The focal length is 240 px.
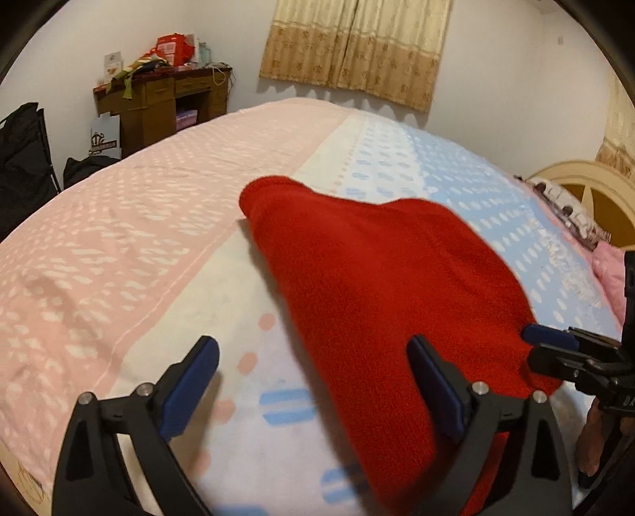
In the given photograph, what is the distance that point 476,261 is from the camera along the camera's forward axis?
0.455 feet

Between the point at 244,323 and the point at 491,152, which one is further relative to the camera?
the point at 491,152

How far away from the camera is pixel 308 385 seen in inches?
4.63

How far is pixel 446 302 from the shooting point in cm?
12.5

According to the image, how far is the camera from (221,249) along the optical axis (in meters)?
0.180

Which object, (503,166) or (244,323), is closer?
(244,323)

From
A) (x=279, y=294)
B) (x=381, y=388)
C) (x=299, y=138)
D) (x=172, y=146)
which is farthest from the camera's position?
(x=299, y=138)

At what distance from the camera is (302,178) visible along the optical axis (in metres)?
0.310

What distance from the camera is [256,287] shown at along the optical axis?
0.161 meters

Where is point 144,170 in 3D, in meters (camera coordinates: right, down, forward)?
(-0.231, -0.140, 0.261)

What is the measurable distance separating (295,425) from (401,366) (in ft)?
0.190

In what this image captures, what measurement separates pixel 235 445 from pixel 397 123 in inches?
51.83

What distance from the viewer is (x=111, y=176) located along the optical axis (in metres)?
0.243

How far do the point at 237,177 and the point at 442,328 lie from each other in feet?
0.903

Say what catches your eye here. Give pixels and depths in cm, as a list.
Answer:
- folded red knit garment (377, 285): 11.3 cm

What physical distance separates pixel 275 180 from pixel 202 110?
2.091 meters

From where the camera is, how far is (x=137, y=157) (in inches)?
11.66

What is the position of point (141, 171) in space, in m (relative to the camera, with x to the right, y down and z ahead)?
(-0.234, -0.138, 0.259)
